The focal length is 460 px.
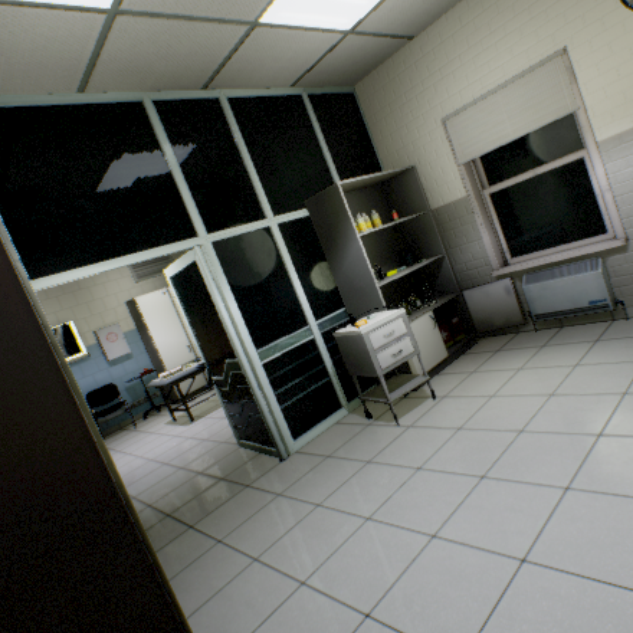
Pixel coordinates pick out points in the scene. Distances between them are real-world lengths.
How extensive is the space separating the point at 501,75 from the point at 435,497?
12.2ft

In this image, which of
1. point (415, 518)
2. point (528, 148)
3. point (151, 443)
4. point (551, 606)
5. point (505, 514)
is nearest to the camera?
point (551, 606)

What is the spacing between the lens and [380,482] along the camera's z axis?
3054 mm

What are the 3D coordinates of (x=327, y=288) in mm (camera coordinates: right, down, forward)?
(138, -295, 4723)

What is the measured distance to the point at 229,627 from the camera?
2.37 metres

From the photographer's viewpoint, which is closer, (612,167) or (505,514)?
(505,514)

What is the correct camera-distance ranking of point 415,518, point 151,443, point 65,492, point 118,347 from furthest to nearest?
point 118,347 > point 151,443 > point 415,518 > point 65,492

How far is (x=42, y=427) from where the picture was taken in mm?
996

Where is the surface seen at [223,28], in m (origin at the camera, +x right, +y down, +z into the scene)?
(-0.64, -2.07, 3.30)

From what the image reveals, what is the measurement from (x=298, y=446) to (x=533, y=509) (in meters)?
2.41

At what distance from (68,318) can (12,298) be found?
8.55 metres

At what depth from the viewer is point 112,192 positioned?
3686 mm

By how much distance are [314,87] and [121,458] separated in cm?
539

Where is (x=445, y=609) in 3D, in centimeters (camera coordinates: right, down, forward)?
(53, 118, 187)

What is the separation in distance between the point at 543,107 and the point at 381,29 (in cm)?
164

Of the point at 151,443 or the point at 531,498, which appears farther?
the point at 151,443

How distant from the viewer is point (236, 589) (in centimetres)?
264

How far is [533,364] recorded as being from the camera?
12.6ft

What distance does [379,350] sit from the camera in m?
3.78

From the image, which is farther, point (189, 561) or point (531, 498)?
point (189, 561)

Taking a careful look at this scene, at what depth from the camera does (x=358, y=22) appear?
3848 mm

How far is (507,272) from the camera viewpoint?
4589 mm

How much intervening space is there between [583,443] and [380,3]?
12.0ft
